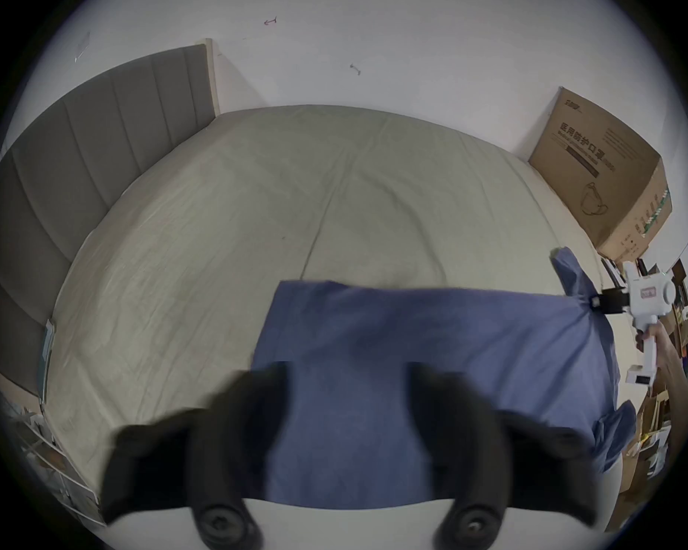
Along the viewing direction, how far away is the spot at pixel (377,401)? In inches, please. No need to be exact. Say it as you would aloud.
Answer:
Six inches
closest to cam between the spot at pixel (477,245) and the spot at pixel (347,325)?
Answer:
The spot at pixel (347,325)
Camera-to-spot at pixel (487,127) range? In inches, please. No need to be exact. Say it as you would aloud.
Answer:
Twenty-five inches
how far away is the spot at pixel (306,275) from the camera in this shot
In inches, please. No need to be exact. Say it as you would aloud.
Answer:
Nine inches
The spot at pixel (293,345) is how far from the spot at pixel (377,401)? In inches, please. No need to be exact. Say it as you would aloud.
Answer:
Three inches
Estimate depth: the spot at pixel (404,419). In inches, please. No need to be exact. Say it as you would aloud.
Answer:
Six inches
